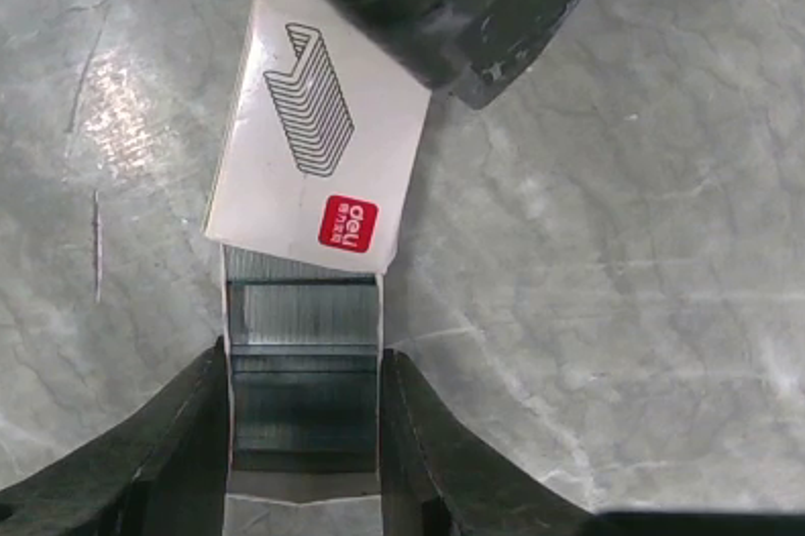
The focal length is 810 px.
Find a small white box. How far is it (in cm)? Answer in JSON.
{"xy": [310, 186], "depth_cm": 13.1}
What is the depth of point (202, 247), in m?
0.149
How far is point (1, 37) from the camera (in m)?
0.143
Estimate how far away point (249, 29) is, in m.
0.130
